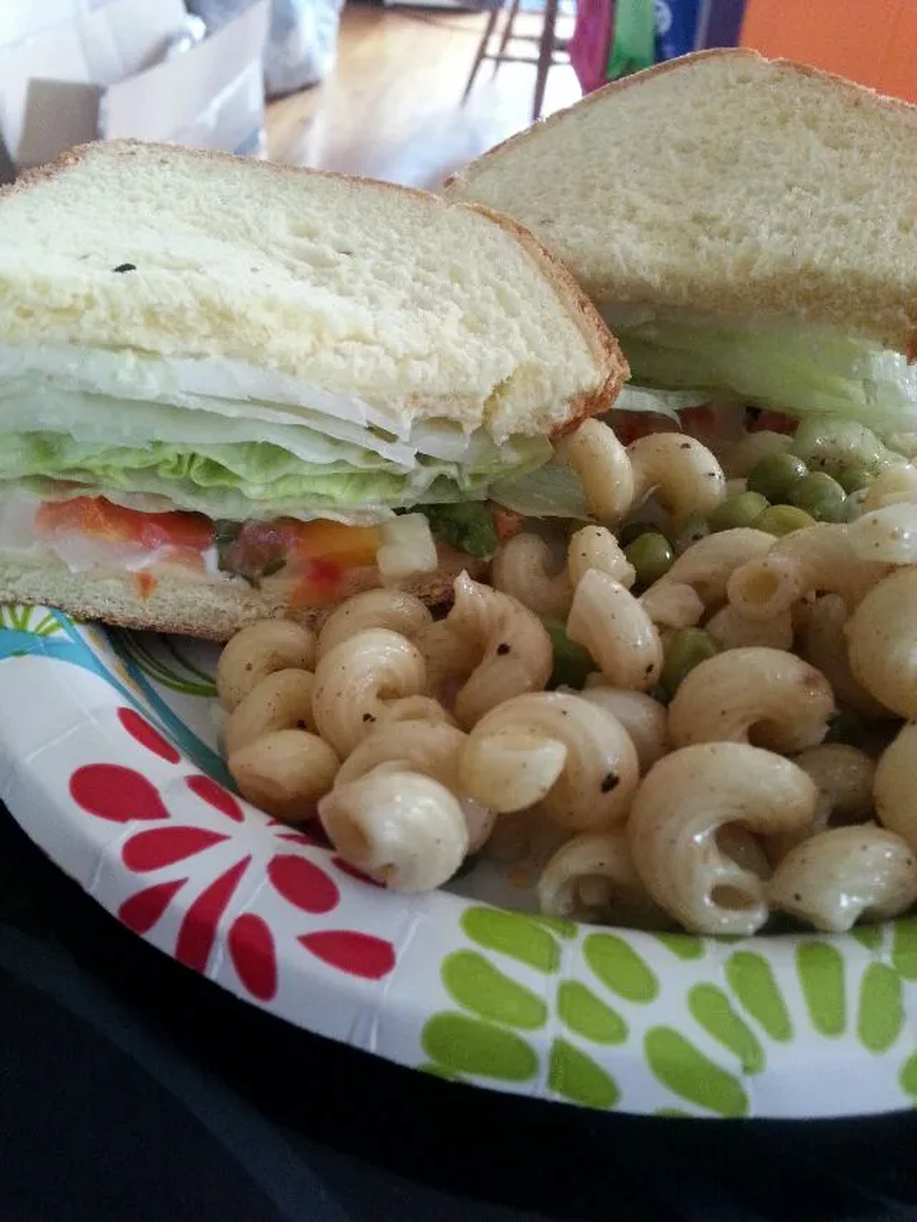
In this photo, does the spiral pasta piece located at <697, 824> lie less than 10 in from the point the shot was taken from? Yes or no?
Yes.
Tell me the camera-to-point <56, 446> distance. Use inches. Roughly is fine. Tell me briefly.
Point <56, 446> sits 10 in from the camera.
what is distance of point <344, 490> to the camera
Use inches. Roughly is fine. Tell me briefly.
From where the picture was taken, point <344, 490> is about 11 in away.
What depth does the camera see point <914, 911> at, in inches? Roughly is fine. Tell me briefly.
The distance from the camera to point <914, 911> is 8 in.
